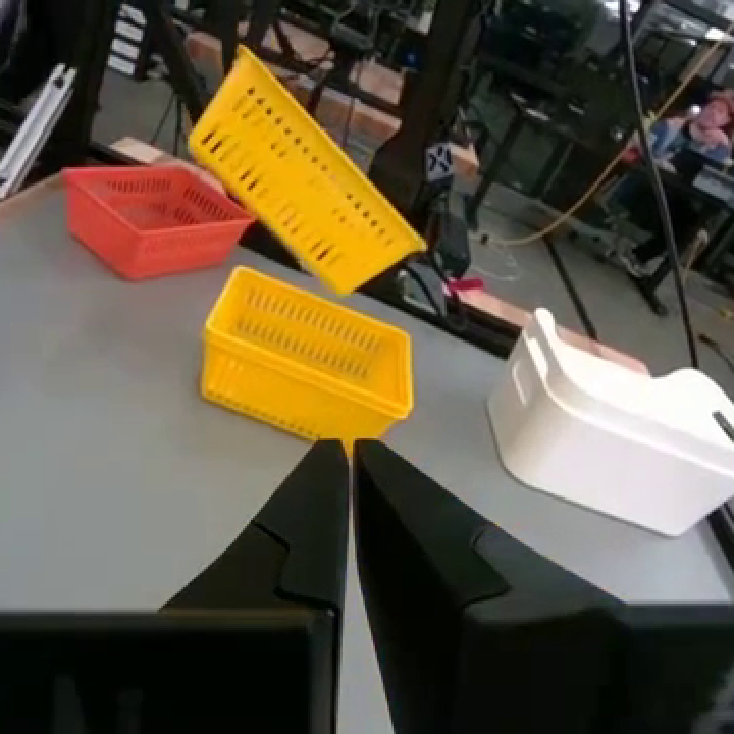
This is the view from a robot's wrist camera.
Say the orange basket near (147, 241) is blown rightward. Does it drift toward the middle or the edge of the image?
The middle
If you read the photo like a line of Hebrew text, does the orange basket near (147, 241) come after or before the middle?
After
